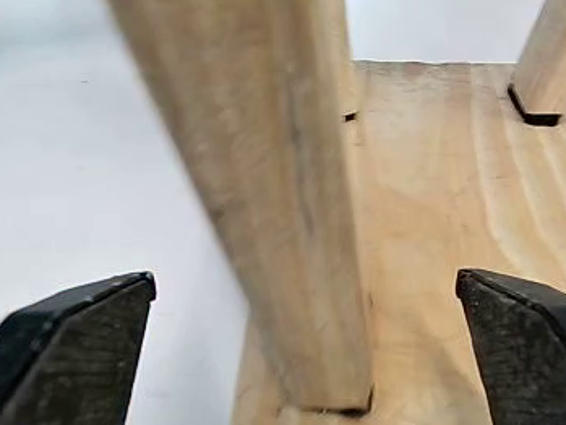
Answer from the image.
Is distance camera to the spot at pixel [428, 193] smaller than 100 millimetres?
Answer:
no
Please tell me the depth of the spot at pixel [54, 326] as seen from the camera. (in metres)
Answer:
0.066 metres
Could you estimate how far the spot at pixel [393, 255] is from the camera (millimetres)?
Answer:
150 millimetres
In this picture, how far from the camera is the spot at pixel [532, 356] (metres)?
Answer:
0.069 metres
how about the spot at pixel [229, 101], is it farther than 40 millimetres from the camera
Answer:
yes
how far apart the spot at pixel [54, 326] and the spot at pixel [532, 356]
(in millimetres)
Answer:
68 millimetres
